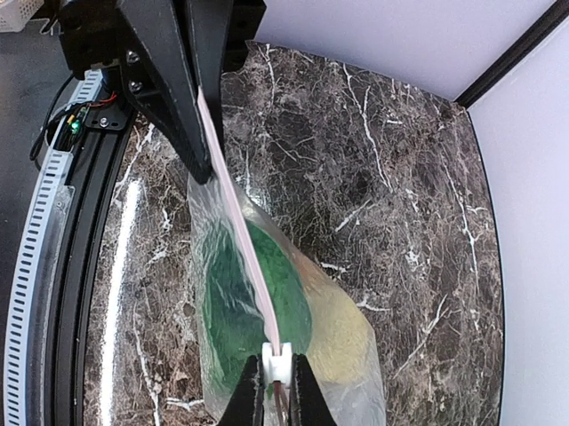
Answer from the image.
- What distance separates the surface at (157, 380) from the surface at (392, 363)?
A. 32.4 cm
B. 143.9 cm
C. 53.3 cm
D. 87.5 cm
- A
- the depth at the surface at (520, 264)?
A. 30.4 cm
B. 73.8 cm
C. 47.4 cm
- C
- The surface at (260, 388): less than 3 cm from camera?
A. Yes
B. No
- B
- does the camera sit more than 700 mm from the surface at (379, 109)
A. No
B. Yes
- A
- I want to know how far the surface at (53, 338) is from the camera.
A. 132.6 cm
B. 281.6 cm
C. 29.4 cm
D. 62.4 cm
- C
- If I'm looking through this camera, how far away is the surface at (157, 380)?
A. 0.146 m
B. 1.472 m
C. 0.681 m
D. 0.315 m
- D
